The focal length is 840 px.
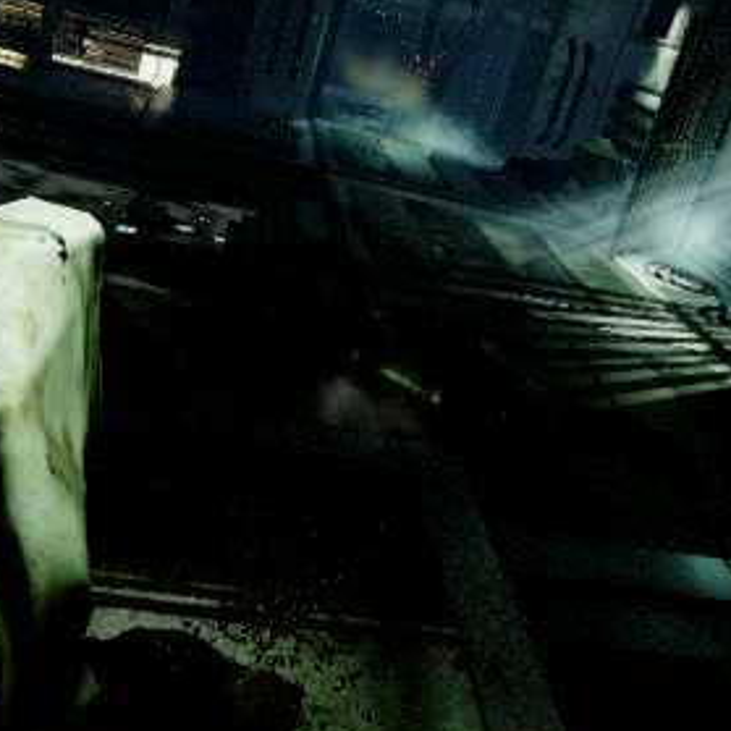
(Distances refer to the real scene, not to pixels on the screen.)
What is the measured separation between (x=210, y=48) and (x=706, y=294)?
8.09 meters

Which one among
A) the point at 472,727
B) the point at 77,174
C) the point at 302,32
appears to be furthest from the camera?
the point at 302,32

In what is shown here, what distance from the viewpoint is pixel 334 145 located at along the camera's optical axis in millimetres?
11852

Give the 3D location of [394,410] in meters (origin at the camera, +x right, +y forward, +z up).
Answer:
(0.17, 5.13, -0.23)

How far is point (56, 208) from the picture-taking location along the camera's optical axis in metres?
2.18

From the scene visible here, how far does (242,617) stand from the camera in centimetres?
255

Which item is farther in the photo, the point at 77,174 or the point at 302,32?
the point at 302,32

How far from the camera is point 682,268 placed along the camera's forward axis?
10.7m

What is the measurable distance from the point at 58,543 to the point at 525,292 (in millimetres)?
6668

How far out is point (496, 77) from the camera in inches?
634

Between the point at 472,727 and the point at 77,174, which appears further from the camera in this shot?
the point at 77,174

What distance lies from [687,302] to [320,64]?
278 inches

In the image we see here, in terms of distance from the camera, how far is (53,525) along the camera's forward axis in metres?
1.82

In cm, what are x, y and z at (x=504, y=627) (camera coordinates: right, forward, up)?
(44, 283, -80)

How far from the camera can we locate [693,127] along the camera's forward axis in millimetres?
10030

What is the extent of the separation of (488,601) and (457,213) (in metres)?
7.69

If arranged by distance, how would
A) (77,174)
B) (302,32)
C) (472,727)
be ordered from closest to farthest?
(472,727) → (77,174) → (302,32)

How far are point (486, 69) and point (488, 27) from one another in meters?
0.88

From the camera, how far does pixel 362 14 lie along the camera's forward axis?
16.0 m

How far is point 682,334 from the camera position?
8.19 metres

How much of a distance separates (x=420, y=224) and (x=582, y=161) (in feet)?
15.5

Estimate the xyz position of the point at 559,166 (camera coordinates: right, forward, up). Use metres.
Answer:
(3.17, 13.26, 3.29)
